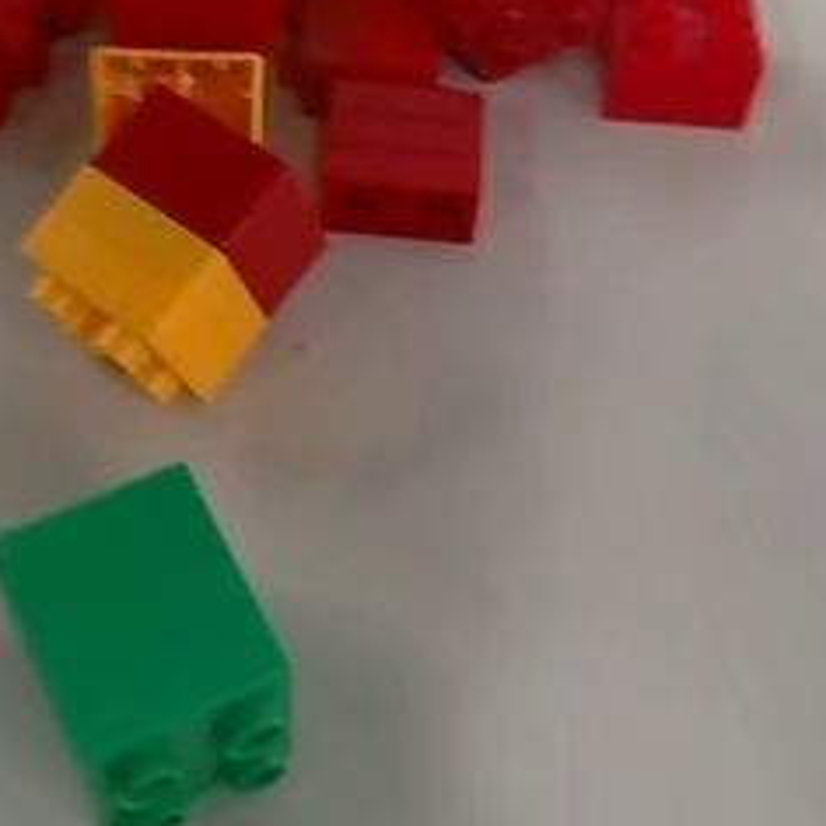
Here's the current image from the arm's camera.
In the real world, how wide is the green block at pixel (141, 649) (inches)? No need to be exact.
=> 1 inch
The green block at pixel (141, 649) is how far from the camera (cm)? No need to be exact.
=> 18 centimetres
